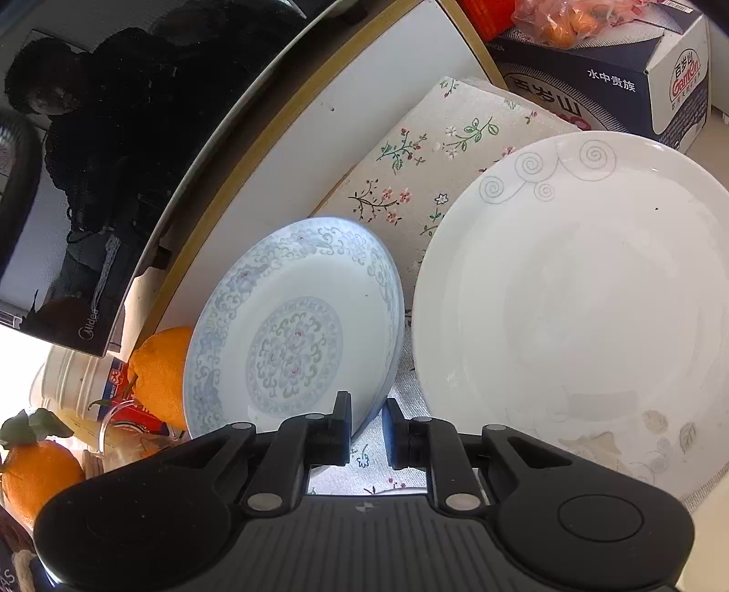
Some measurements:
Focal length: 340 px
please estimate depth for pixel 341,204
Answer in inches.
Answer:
13.0 inches from the camera.
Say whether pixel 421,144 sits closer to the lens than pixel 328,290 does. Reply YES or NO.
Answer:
NO
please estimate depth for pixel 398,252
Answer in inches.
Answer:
Close to 10.8 inches.
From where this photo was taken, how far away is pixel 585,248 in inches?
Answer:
The depth is 7.0 inches.
